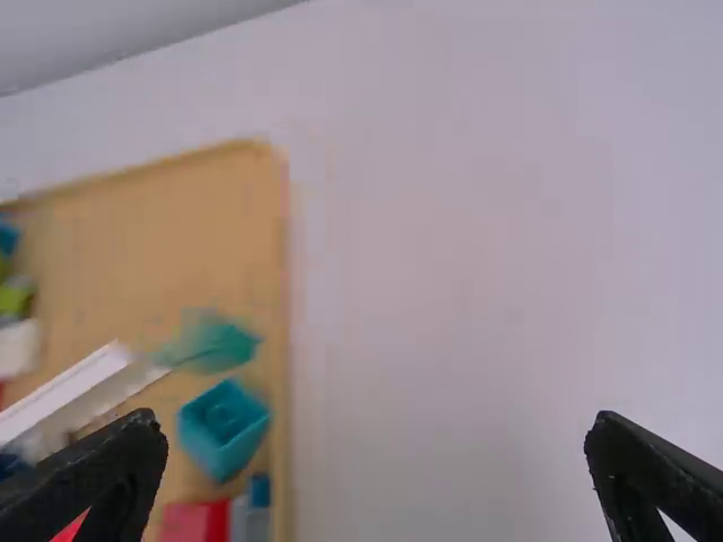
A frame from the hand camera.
The side offset from the fingertips to the teal block seen at (225, 429) works out to 0.068 metres left.
The distance between the lens and the teal block seen at (225, 429) is 0.204 metres.
